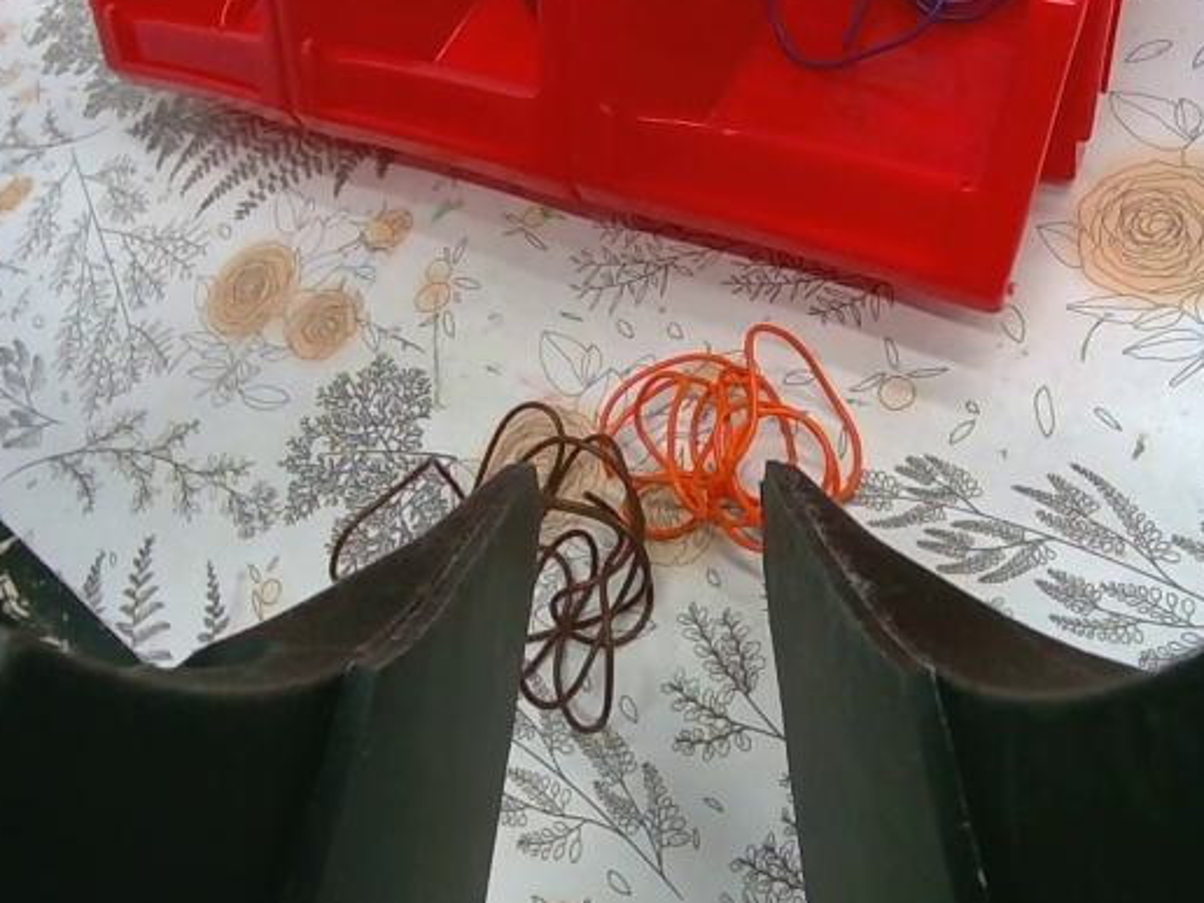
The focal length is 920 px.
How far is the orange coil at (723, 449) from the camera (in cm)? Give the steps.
True size: about 5.5 cm
Opposite edges: (641, 485), (842, 398)
Apparent size = sqrt((842 - 641)^2 + (485 - 398)^2) = 219 px
Distance from the camera = focal length * true size / apparent size = 920 * 5.5 / 219 = 23.1 cm
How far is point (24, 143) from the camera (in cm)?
42.6
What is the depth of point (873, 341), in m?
0.239
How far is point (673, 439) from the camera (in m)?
0.239
